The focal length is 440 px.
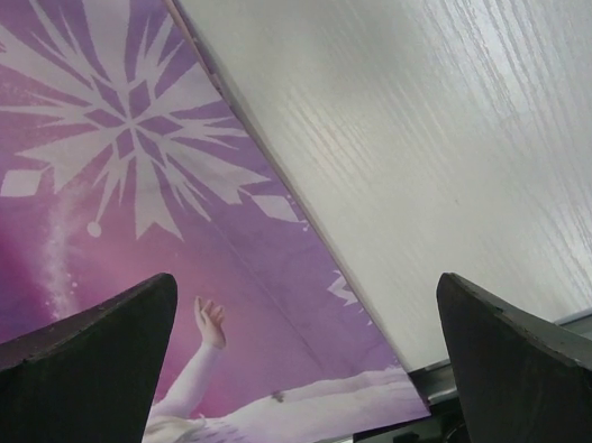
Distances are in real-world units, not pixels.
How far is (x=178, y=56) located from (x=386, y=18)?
3.79 inches

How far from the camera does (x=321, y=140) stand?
0.721 feet

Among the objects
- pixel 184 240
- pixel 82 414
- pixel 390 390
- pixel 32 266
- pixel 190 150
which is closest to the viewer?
pixel 82 414

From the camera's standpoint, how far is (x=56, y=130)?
229 mm

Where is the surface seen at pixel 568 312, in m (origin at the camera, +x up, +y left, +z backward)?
(-0.056, -0.169, -0.263)

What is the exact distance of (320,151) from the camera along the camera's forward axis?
0.22 meters

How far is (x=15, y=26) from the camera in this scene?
0.20 meters

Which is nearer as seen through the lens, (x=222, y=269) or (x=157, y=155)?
(x=157, y=155)

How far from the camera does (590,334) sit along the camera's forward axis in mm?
266

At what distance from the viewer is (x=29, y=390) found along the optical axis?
7.4cm

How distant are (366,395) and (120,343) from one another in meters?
0.25

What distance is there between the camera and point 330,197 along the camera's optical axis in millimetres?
237

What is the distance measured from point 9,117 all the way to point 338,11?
17.3 cm

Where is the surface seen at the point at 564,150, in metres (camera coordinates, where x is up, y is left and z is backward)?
(0.035, -0.133, -0.209)

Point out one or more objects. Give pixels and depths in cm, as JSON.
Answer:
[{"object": "mat", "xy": [103, 171], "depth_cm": 23.9}]

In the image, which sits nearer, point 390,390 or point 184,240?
point 184,240

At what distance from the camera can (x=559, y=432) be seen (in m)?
0.07

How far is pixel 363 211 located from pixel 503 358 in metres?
0.15
